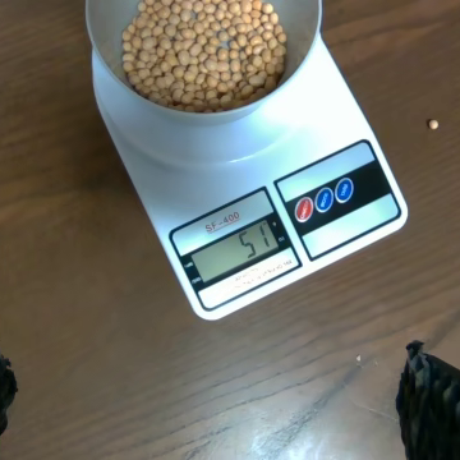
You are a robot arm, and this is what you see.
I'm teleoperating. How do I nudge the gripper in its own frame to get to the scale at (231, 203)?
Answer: right by 14 mm; down by 27 mm; forward by 170 mm
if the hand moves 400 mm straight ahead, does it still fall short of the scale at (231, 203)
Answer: no
